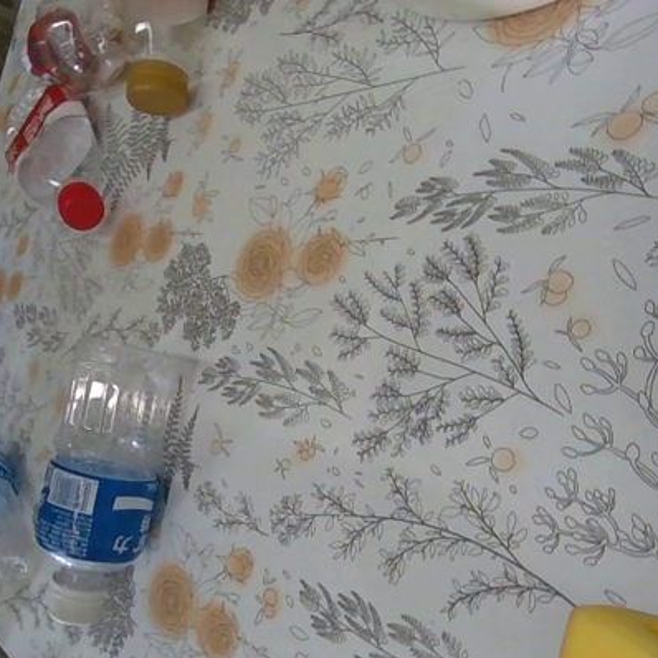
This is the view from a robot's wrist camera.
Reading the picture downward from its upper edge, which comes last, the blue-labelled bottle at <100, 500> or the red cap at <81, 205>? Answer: the blue-labelled bottle
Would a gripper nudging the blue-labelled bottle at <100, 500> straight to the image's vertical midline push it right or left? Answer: right
